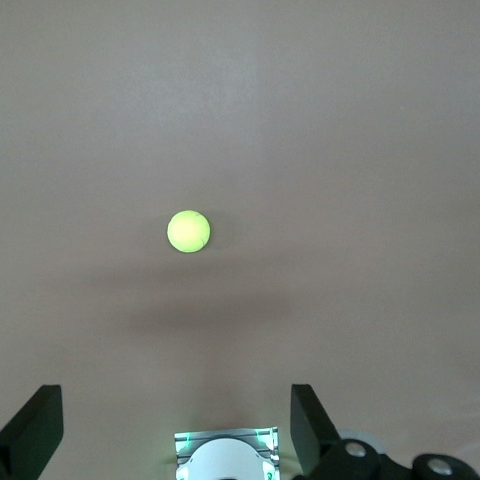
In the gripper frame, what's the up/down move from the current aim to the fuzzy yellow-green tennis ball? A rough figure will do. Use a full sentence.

The vertical component of the fuzzy yellow-green tennis ball's offset from the gripper axis, in the wrist image, is 0.05 meters up.

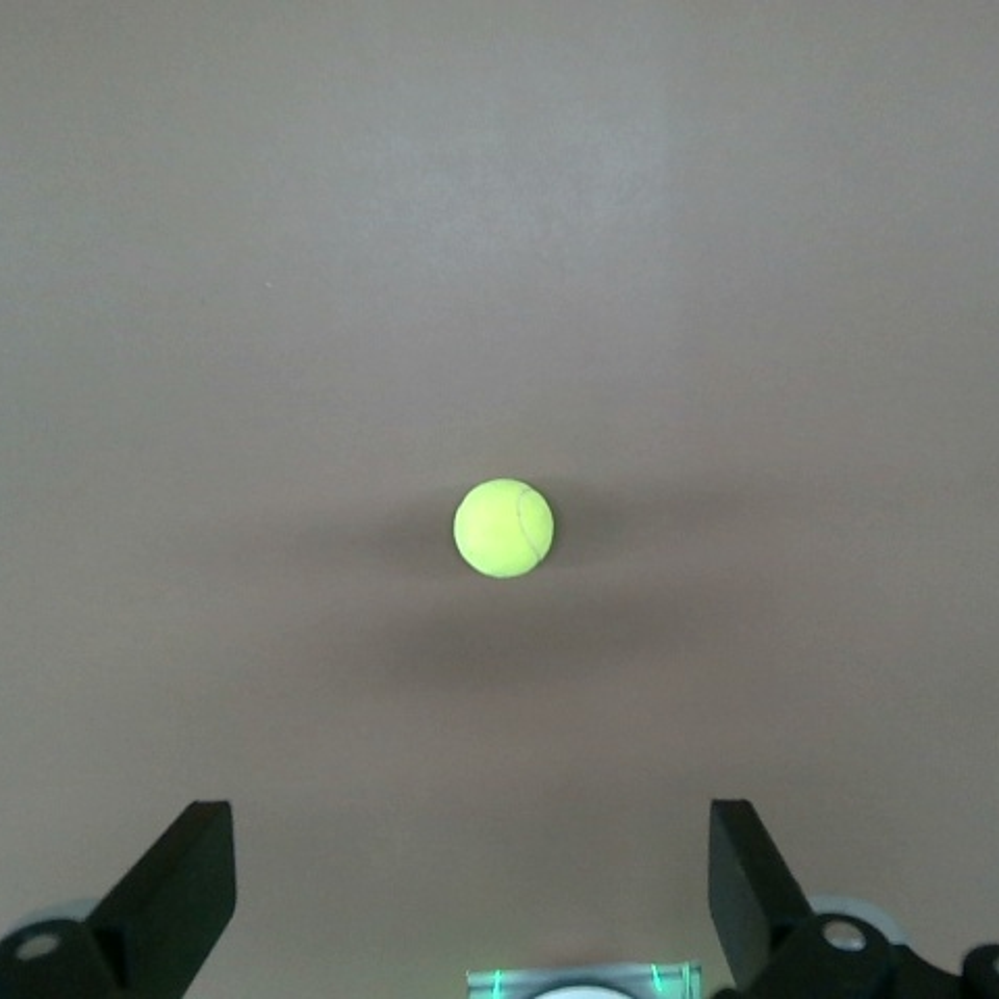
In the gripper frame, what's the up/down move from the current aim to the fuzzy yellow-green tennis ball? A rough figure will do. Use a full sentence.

The vertical component of the fuzzy yellow-green tennis ball's offset from the gripper axis, in the wrist image, is 0.02 meters up.

